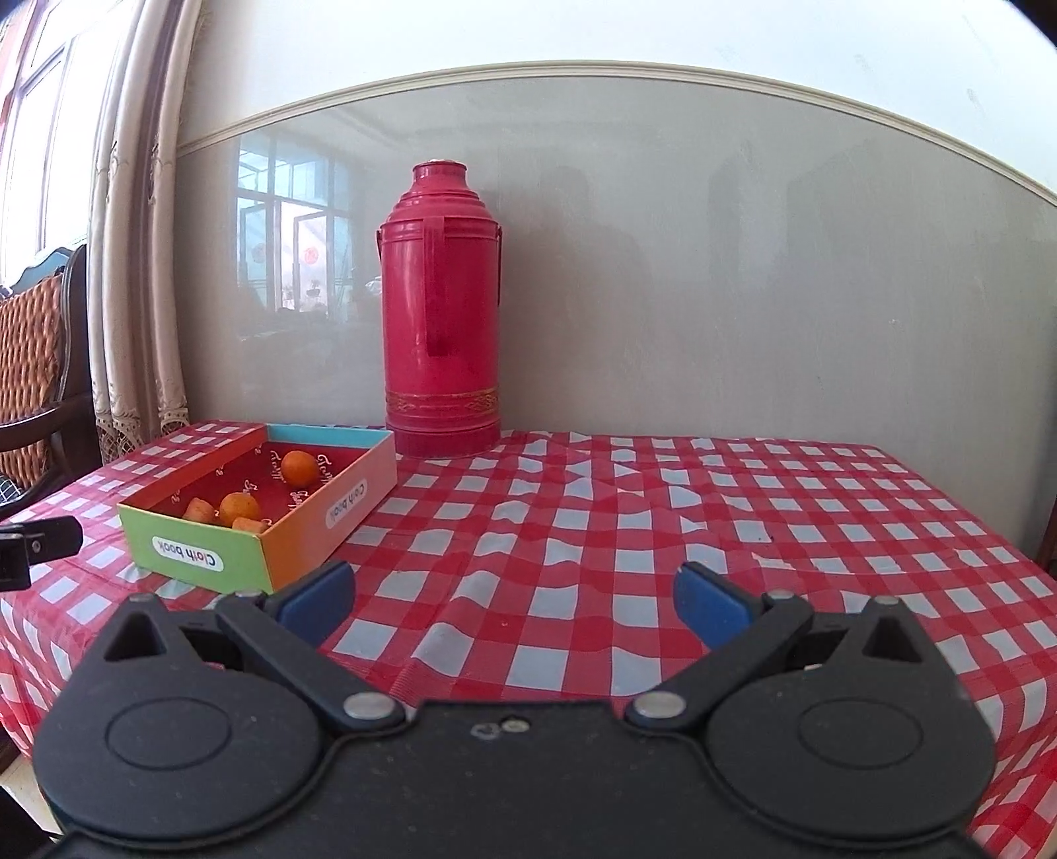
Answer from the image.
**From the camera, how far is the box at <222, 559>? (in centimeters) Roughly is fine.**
Depth: 28 centimeters.

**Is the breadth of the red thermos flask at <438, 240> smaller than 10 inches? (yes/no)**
yes

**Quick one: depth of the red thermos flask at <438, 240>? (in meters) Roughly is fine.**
Approximately 0.48 meters.

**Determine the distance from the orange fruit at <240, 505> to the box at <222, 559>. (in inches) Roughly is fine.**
Just about 4 inches.

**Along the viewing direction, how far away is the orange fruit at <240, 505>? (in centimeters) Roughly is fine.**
37 centimeters.

